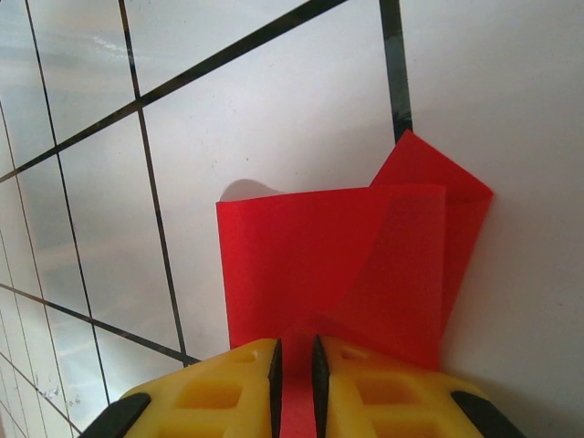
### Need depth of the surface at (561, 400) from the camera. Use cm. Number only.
6.0

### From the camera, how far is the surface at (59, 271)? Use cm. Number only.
23.5

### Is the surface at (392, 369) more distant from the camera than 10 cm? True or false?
false

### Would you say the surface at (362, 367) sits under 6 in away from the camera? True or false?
true

